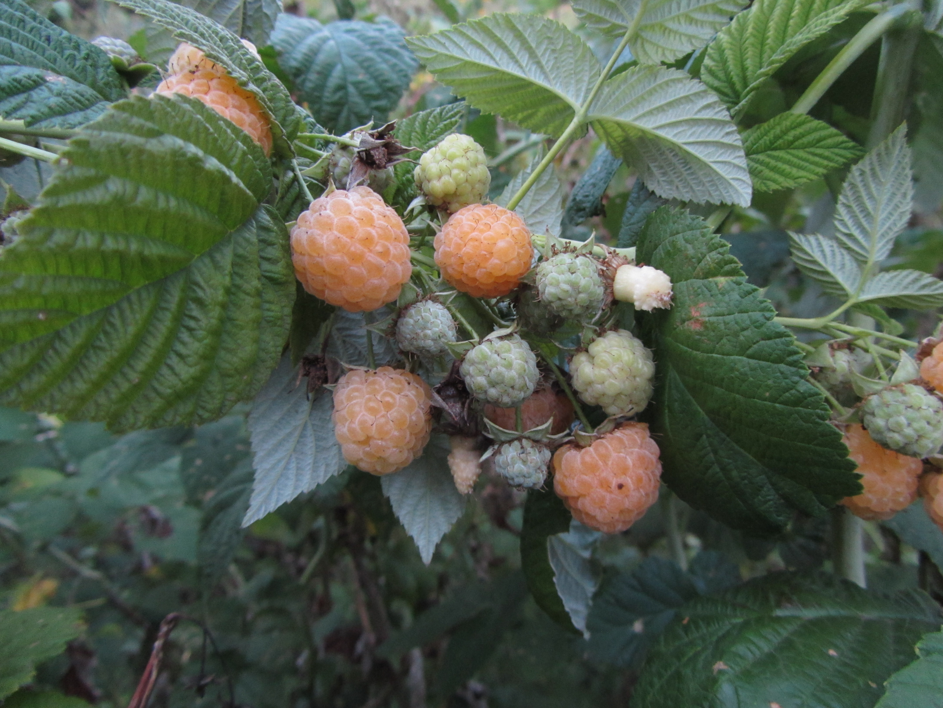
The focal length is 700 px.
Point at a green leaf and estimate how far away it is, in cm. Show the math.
Pixel: (734, 391)
Edge pixels: (663, 207), (785, 527)
Size in pixels = sqrt((785 - 663)^2 + (527 - 207)^2) = 342 px
True size ≈ 6.0 cm
Depth = focal length * true size / size in pixels = 700 * 6.0 / 342 = 12.3 cm
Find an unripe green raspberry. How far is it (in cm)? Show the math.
Pixel: (615, 373)
Edge pixels: (589, 344), (644, 409)
Size in pixels = sqrt((644 - 589)^2 + (409 - 344)^2) = 85 px
True size ≈ 1.5 cm
Depth = focal length * true size / size in pixels = 700 * 1.5 / 85 = 12.4 cm
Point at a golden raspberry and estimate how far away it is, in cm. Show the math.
Pixel: (351, 250)
Edge pixels: (313, 201), (391, 301)
Size in pixels = sqrt((391 - 313)^2 + (301 - 201)^2) = 127 px
True size ≈ 2.0 cm
Depth = focal length * true size / size in pixels = 700 * 2.0 / 127 = 11.0 cm
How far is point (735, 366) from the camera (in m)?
0.12
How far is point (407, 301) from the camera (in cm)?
12.1
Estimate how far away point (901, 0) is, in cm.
15.2
